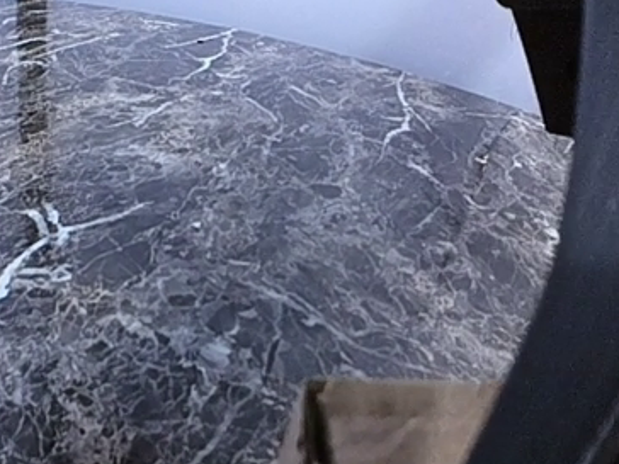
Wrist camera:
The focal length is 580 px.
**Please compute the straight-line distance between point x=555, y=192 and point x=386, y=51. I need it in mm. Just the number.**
304

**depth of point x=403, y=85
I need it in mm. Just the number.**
501

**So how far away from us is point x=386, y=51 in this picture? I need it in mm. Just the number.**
613

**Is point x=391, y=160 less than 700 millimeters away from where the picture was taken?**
Yep.

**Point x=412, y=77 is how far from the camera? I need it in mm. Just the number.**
530

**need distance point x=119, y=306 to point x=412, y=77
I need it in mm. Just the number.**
408

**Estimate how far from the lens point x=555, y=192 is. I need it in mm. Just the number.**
372

